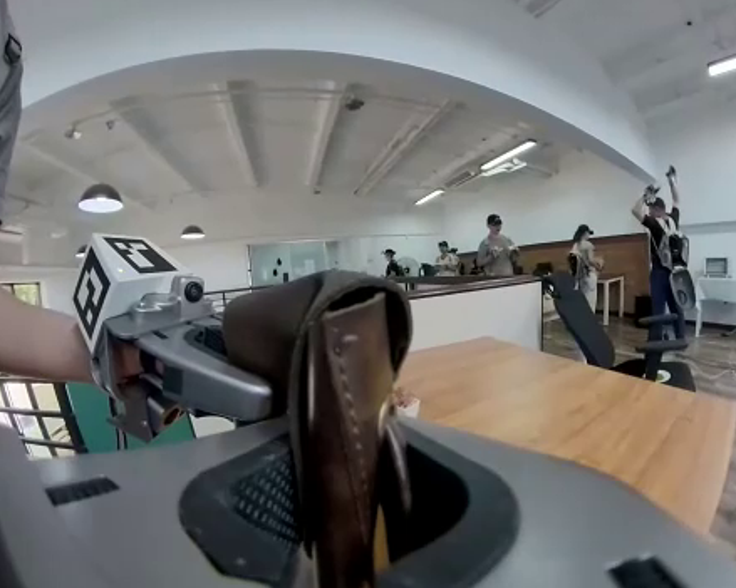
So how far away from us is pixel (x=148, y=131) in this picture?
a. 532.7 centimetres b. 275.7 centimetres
b.
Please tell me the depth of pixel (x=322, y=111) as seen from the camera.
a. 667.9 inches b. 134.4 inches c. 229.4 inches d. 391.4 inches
b.
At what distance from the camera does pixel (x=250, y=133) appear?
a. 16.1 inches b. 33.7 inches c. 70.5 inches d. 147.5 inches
d.
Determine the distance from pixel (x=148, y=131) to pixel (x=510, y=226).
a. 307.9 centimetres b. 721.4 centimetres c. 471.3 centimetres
b.
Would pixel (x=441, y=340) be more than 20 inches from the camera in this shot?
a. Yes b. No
a.
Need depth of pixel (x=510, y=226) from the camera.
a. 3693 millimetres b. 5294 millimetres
b.
